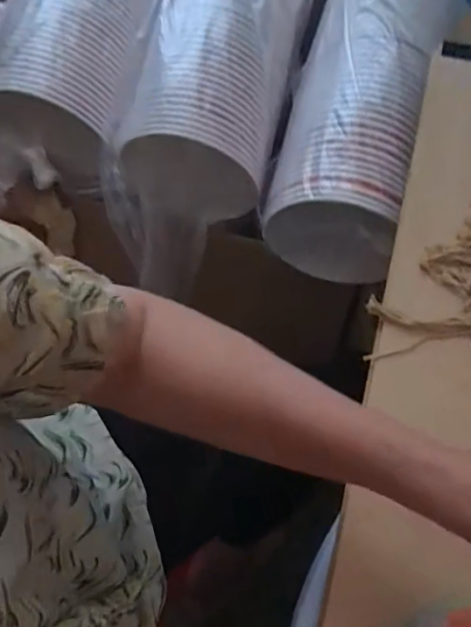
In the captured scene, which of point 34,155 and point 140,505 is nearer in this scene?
point 140,505

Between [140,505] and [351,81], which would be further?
[351,81]

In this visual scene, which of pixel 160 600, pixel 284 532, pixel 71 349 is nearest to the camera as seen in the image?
pixel 71 349

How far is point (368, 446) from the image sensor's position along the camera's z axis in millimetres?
259

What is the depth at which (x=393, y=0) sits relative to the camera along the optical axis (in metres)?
0.59

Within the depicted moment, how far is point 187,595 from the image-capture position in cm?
78.6

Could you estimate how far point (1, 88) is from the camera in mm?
559

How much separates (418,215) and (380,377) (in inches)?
5.94

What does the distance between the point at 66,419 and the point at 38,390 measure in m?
0.20

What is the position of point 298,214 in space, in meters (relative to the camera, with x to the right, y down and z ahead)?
(0.069, -0.104, 0.543)

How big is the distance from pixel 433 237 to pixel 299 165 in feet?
0.57

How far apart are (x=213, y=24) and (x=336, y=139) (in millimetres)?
195

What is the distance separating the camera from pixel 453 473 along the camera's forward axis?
0.24m

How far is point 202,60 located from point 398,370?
0.40m

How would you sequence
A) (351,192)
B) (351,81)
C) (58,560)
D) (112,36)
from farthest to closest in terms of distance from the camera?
1. (112,36)
2. (351,81)
3. (351,192)
4. (58,560)

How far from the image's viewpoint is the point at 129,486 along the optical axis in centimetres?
42.0

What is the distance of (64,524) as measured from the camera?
0.31 m

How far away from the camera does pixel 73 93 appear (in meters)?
0.58

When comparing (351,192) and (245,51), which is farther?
(245,51)

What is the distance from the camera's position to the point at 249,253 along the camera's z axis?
67.8 centimetres

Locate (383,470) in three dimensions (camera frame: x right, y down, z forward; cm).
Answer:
(8.0, 8.6, 25.7)

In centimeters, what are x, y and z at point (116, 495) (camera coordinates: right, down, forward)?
(-10.0, 15.6, 41.5)

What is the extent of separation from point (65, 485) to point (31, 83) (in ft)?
1.43
